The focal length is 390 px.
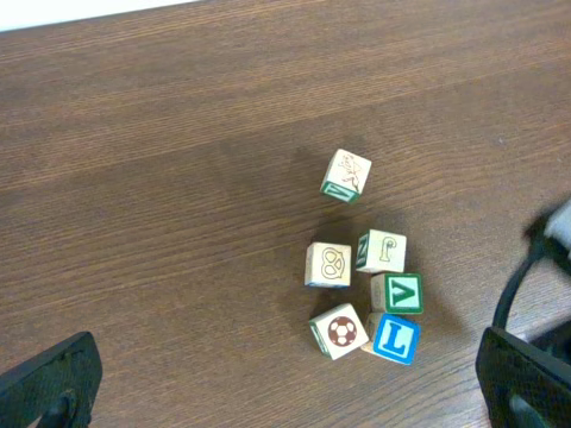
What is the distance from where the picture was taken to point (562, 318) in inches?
13.17

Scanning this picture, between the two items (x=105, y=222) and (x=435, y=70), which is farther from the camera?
(x=435, y=70)

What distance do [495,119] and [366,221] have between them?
17.9 cm

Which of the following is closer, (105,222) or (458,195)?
(105,222)

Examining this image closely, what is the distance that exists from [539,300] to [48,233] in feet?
1.367

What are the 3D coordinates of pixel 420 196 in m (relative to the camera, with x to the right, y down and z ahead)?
(0.123, -0.016, 0.349)

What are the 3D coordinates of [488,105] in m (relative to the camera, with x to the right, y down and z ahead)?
(0.206, -0.110, 0.386)

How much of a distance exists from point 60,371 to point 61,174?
0.917ft

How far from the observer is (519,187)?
1.197 feet

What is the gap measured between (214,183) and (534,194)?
0.990 feet

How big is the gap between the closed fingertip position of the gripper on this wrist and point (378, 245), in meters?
0.216

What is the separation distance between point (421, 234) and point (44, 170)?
1.055ft

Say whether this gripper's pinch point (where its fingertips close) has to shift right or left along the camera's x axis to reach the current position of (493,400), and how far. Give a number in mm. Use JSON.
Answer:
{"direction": "right", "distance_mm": 47}

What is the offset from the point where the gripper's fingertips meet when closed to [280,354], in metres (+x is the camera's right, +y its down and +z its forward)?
(-0.005, 0.075, 0.203)

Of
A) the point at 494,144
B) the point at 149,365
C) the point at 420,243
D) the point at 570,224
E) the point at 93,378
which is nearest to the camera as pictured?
the point at 93,378

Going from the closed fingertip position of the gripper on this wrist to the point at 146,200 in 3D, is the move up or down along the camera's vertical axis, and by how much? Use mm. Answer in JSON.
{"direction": "up", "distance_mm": 45}

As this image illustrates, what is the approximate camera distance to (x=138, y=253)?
0.306m

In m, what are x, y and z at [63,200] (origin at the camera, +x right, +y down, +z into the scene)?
(-0.177, -0.011, 0.310)

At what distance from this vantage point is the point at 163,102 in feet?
1.125

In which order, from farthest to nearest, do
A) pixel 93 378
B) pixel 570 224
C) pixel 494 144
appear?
pixel 494 144 > pixel 570 224 > pixel 93 378

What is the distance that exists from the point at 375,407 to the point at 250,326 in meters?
0.115

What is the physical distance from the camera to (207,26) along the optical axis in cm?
36.9

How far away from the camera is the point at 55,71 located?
338 mm

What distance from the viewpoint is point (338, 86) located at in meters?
0.370

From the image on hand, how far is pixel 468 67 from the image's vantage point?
39.6 centimetres

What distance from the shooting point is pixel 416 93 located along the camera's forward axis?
0.379 m
